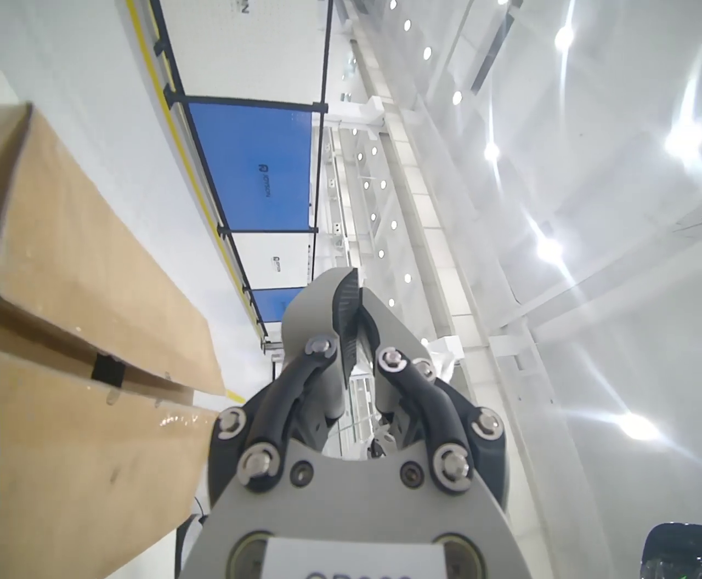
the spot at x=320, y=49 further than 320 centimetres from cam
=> no
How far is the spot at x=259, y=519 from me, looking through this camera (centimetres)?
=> 5.3 centimetres
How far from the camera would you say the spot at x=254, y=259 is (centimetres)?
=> 359.0 centimetres
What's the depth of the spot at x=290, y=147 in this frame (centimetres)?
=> 229.2 centimetres
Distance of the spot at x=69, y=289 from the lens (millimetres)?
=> 117 millimetres
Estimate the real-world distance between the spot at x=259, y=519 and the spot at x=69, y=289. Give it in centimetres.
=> 14.3 centimetres
